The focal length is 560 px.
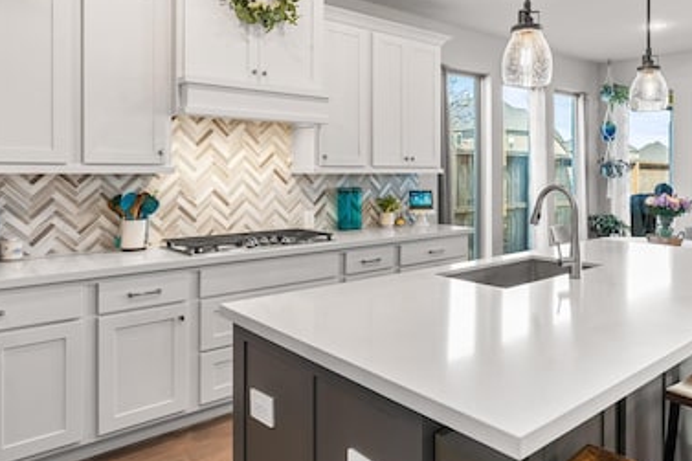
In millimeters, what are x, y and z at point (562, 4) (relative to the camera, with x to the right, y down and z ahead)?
(1742, -1818, 4139)

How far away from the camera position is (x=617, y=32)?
4.90 meters

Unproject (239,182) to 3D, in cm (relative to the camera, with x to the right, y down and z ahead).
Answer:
(-68, -33, 380)

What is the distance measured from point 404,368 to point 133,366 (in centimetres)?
206

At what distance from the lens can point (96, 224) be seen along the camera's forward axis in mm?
3336

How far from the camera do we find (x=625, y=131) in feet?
20.3

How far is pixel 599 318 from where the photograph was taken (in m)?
1.59

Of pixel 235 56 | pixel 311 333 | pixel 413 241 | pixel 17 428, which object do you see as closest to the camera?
pixel 311 333

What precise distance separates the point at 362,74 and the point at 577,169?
11.6ft

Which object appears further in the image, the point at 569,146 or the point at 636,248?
the point at 569,146

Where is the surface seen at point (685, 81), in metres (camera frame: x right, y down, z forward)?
(3.81, -1.66, 5.64)

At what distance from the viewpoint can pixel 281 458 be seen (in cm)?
176

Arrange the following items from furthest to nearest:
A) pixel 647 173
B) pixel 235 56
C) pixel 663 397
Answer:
pixel 647 173, pixel 235 56, pixel 663 397

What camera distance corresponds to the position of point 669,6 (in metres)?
4.08

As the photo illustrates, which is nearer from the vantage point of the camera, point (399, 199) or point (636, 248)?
point (636, 248)

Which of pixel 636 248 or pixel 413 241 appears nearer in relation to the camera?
pixel 636 248

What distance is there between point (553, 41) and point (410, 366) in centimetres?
506

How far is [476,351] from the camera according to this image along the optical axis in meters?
1.36

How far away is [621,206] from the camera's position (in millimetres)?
6278

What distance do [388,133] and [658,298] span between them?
8.61ft

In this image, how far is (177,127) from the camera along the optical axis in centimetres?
348

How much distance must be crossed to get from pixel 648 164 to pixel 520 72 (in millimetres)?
5199

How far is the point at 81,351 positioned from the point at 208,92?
1412mm
